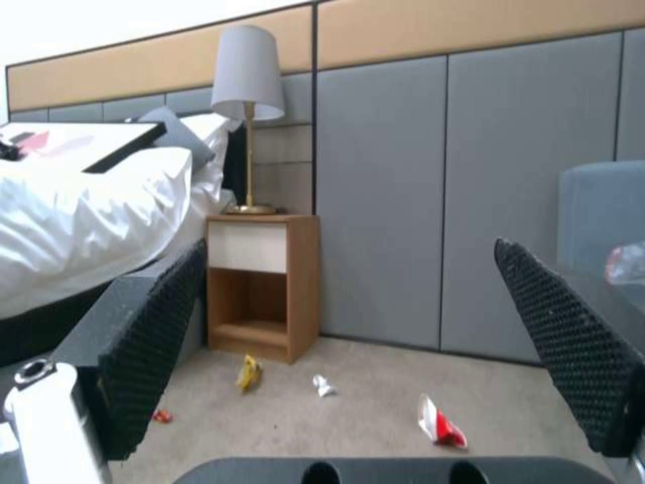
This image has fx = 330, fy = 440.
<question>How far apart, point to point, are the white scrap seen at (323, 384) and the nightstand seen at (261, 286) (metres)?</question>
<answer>about 0.625 m</answer>
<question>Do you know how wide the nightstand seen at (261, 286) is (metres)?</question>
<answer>about 0.503 m</answer>
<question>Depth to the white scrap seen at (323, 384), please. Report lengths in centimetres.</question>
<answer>about 112.9 cm</answer>
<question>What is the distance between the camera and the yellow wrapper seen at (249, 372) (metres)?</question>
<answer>about 1.147 m</answer>
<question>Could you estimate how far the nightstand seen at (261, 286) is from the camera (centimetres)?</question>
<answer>about 163.2 cm</answer>
